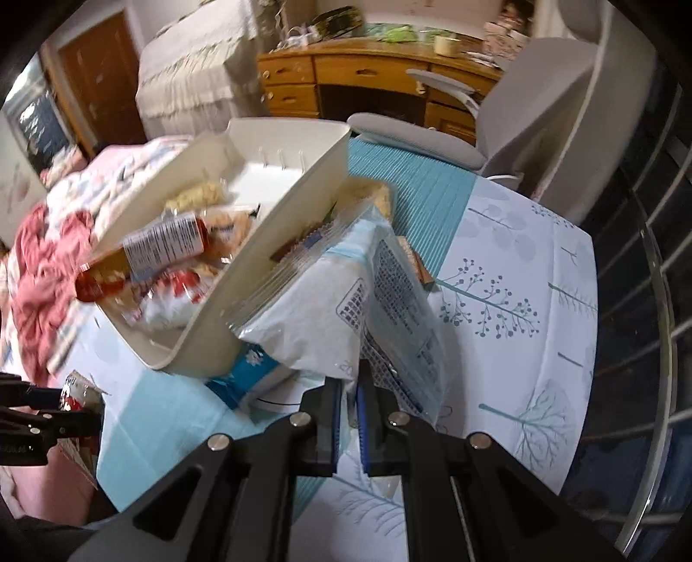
**Question:** Give an estimate of the distance between the surface at (447, 353) and the surface at (175, 298). Measure in m.
**Answer:** 0.25 metres

**Question:** depth of the surface at (482, 277)
Measure in m.
**Answer:** 0.26 metres

**Question:** From the camera's point of view, is the surface at (357, 461) more than 0.4 metres away? Answer yes or no.
**Answer:** No

**Question:** How far away from the viewer does the tablecloth seen at (510, 276) sit? Measure in m.
**Answer:** 0.26 metres

**Question:** Which is nearer to us in this shot, the surface at (175, 298) or the surface at (511, 231)?
**Answer:** The surface at (175, 298)

**Question:** Ranking the surface at (447, 353) and the surface at (340, 187) by distance from the camera, which comes out farther?
**Answer:** The surface at (340, 187)

**Question:** What's the depth to the surface at (242, 386)? Measure in m.
**Answer:** 0.20 metres

